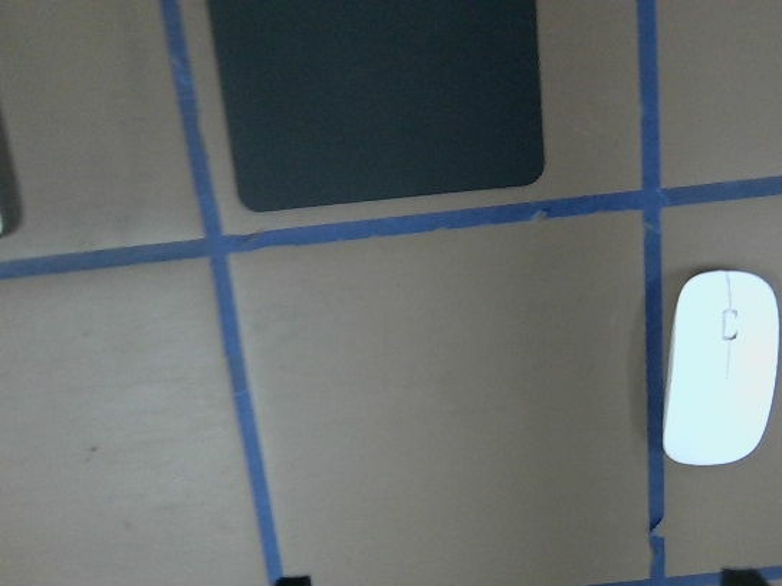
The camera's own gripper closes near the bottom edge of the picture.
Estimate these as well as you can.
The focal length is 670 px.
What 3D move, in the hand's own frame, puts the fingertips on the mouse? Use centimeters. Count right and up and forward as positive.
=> 13.1, 2.5, 21.3
